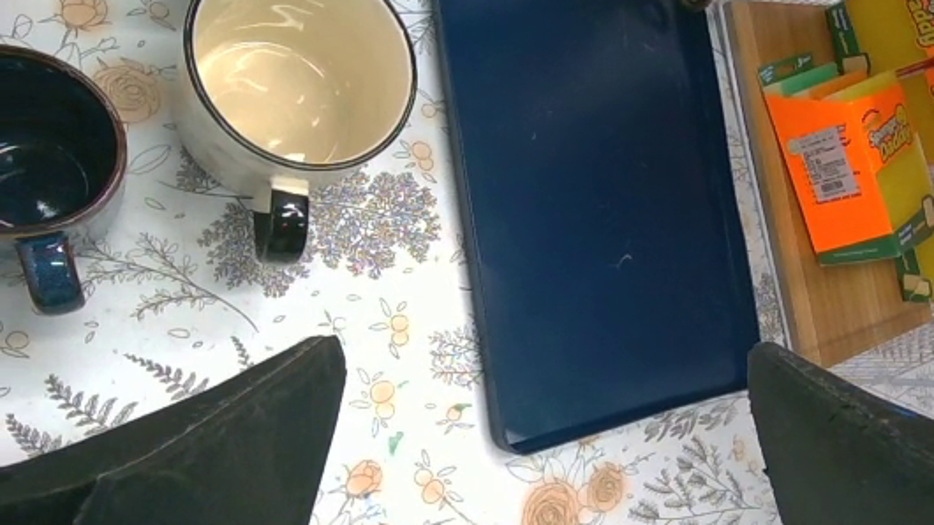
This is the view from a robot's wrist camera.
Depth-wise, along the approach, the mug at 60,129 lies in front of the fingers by thirteen centimetres.
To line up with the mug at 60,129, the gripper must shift left.
